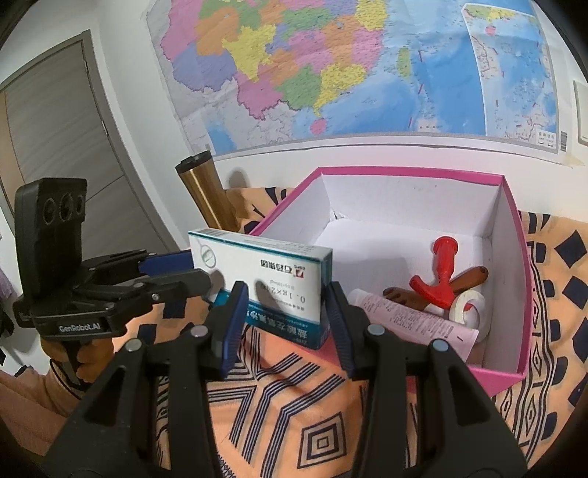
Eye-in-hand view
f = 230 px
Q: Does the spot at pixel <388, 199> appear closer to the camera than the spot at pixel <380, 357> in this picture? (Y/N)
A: N
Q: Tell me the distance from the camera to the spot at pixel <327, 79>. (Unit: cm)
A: about 29.2 cm
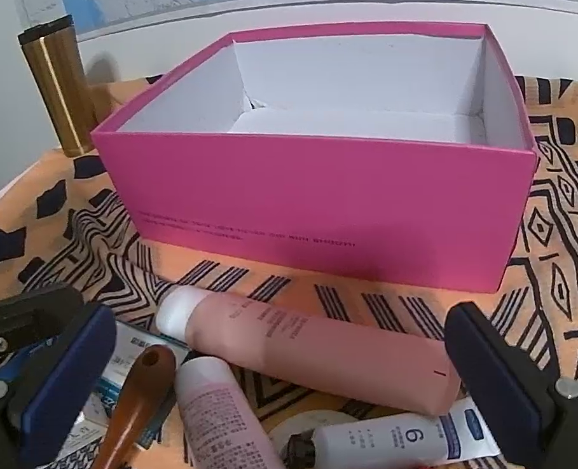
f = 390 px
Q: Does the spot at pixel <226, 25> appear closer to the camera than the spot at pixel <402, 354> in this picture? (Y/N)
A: N
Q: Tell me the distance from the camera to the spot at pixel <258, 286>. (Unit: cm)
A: about 26.6 cm
